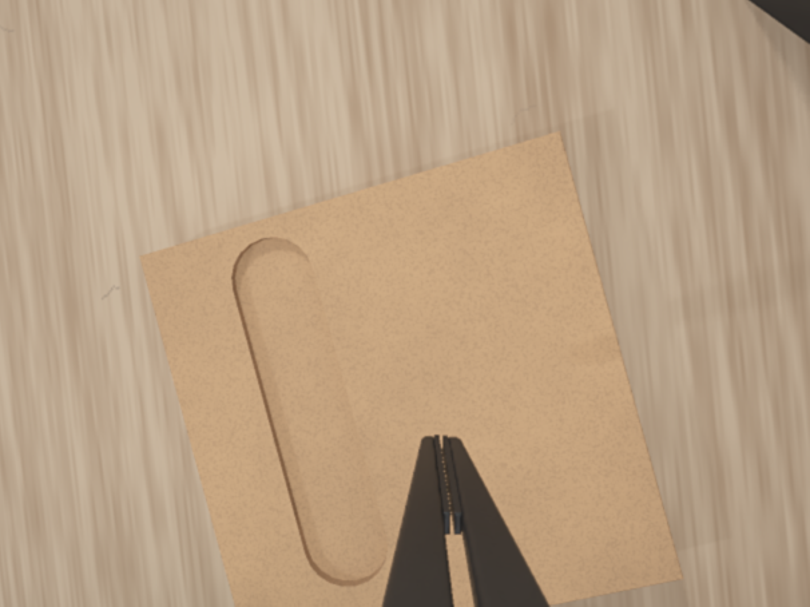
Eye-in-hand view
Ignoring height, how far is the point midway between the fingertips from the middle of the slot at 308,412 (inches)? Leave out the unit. 1.6
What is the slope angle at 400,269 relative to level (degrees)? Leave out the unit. 0
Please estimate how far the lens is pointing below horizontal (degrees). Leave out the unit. 85
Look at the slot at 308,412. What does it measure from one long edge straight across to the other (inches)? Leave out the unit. 1.0
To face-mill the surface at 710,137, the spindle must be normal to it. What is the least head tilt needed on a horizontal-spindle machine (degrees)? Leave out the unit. 90
